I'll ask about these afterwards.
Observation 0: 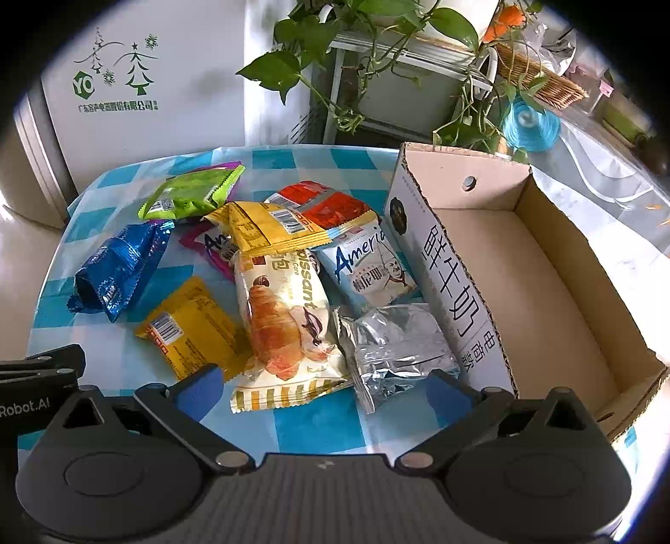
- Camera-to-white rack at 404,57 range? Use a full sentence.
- Relative to the camera, the white rack at 404,57 sits at a depth of 30.0 centimetres.
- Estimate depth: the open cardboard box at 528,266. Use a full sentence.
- The depth of the open cardboard box at 528,266 is 30.2 centimetres.
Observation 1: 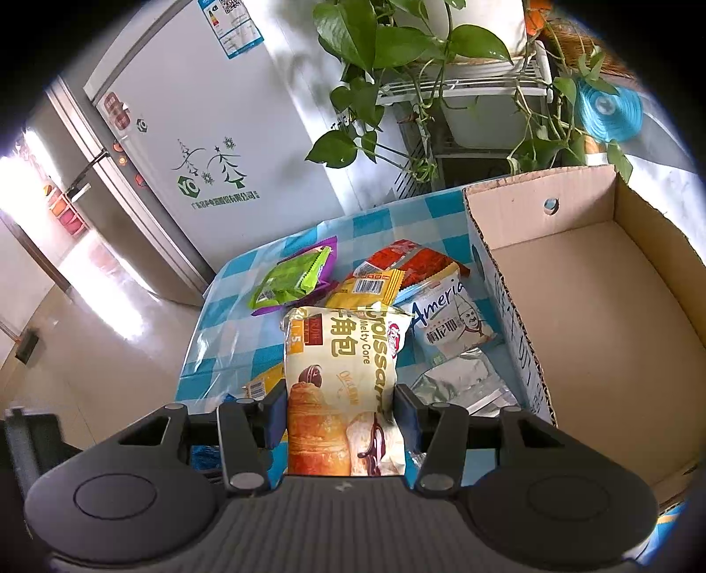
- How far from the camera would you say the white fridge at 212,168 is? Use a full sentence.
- The estimated depth of the white fridge at 212,168 from the camera is 50.9 centimetres.
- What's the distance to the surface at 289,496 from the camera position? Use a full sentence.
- The surface at 289,496 has a depth from the camera of 5.1 centimetres.
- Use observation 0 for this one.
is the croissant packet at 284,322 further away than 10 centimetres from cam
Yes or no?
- Yes
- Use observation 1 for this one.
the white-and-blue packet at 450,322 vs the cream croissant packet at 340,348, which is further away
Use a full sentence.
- In terms of distance to the camera, between the white-and-blue packet at 450,322 and the cream croissant packet at 340,348 the larger belongs to the white-and-blue packet.
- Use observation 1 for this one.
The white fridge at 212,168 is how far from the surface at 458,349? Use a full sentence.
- The distance separating the surface at 458,349 and the white fridge at 212,168 is roughly 49.6 centimetres.
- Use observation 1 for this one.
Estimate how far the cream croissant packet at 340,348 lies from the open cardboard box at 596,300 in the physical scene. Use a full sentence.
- From the open cardboard box at 596,300 to the cream croissant packet at 340,348 it is 24.4 centimetres.
